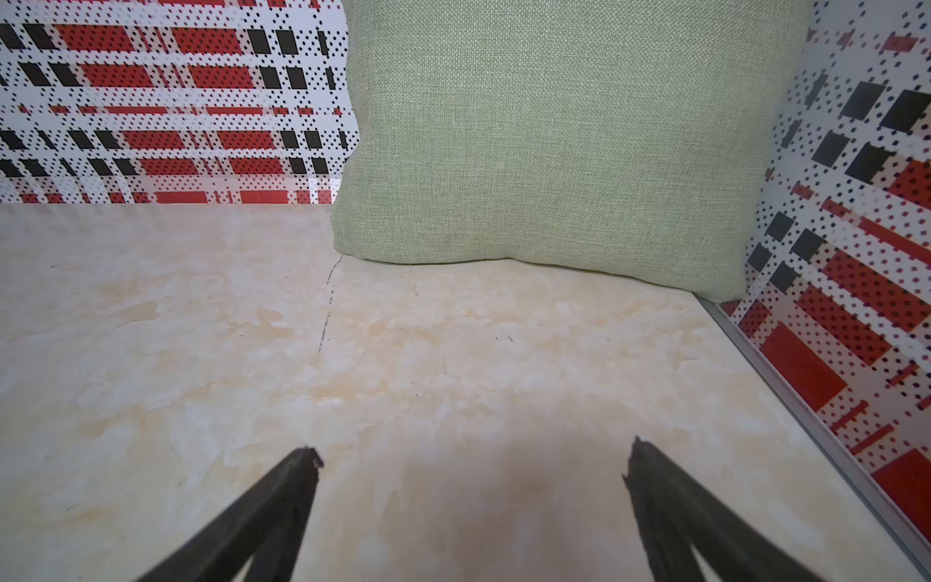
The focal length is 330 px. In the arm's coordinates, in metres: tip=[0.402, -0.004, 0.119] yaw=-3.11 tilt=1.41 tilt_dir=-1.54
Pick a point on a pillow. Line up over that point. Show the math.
Pillow: pixel (564, 130)
Going straight down, the gripper lands: below the picture
Gap right in the picture: about 0.070 m
Gap up in the picture: about 0.218 m
Picture right, in the arm's axes = (cos(yaw), sin(yaw)) = (cos(-3.11), sin(-3.11)) = (-1.000, -0.032)
Picture up, in the arm's axes = (-sin(yaw), cos(yaw)) = (0.032, -1.000)
Move = gap right * picture right + gap up * picture up = 0.070 * (-1.000, -0.032) + 0.218 * (0.032, -1.000) = (-0.063, -0.220) m
New position = tip + move = (0.402, -0.004) + (-0.063, -0.220) = (0.339, -0.224) m
Length of the move = sqrt((-0.063)^2 + (-0.220)^2) = 0.229 m
Already lined up (within 0.02 m)? 0.229 >= 0.02, so no
